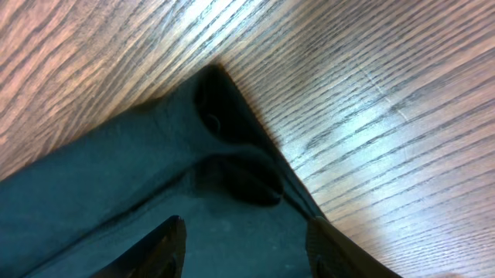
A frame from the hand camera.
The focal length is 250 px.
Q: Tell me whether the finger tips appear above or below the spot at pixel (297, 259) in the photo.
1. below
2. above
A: 2.
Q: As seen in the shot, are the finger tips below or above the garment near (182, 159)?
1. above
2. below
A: 2.
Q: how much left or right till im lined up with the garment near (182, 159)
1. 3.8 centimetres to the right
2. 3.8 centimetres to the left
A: 2.
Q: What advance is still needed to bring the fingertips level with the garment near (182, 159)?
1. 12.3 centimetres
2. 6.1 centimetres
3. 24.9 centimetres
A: 2.
